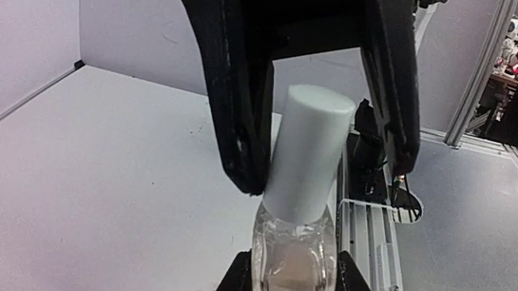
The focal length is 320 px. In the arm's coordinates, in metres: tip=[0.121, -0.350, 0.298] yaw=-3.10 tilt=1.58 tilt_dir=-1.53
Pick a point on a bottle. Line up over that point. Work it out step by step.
Bottle: at (291, 266)
Spot straight below the gripper: (297, 262)
Offset right in the image ≈ -0.006 m
Offset up in the image ≈ -0.018 m
Image right, in the arm's axes = (cos(yaw), sin(yaw)) = (cos(-3.10), sin(-3.10)) = (-0.999, -0.042)
Image up, in the arm's axes = (-sin(yaw), cos(yaw)) = (0.042, -0.999)
Move = offset right * image right + offset up * image up = -0.006 * (-0.999, -0.042) + (-0.018) * (0.042, -0.999) = (0.005, 0.018) m
New position = tip + move = (0.121, -0.350) + (0.005, 0.018) = (0.126, -0.332) m
Distance to move = sqrt(0.005^2 + 0.018^2) = 0.019 m
Already lined up (within 0.02 m)? 0.019 < 0.02, so yes
